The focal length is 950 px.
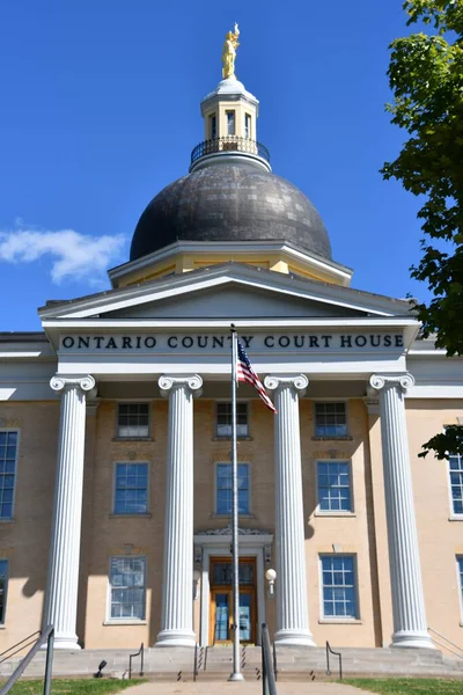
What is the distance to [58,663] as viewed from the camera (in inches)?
949

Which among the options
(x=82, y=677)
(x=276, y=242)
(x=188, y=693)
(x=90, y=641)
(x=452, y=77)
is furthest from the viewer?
(x=276, y=242)

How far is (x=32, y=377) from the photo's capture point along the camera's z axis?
1227 inches

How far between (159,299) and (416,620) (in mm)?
12122

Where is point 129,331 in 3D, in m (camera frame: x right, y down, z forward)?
(-3.16, -0.48, 29.36)

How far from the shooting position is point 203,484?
30250mm

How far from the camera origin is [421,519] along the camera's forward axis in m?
29.8

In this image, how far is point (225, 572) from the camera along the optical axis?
29.5 m

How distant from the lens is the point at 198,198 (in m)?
36.8

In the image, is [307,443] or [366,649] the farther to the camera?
[307,443]

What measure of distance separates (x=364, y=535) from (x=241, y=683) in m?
10.3

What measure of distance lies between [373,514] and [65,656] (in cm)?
1057

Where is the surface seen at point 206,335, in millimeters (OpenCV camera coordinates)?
(-769, -376, 29406)

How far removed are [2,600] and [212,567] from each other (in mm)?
6516

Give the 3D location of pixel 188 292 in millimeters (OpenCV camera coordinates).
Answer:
(-1351, -1712, 29609)

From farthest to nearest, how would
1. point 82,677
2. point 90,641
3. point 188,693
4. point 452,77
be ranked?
1. point 90,641
2. point 82,677
3. point 188,693
4. point 452,77

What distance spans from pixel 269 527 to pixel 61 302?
954 centimetres

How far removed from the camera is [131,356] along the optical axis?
95.9 feet

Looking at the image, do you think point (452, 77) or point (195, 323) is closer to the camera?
point (452, 77)

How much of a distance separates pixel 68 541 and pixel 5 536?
3662 mm

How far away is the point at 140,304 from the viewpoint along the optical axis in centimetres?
2967

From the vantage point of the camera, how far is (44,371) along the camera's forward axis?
3123 cm

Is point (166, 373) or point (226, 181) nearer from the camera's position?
point (166, 373)
